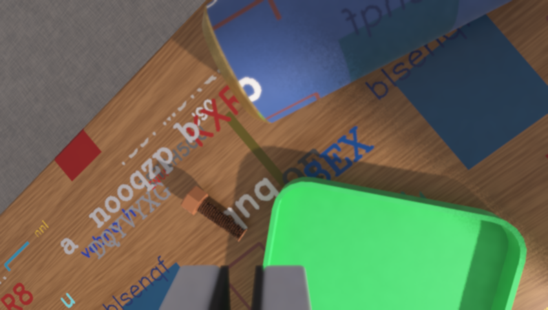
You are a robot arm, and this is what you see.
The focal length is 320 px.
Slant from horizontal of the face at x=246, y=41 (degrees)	3
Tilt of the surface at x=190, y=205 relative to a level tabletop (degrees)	0
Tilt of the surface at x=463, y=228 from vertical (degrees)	90
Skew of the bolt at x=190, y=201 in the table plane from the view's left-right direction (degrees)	34
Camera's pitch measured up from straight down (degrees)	12
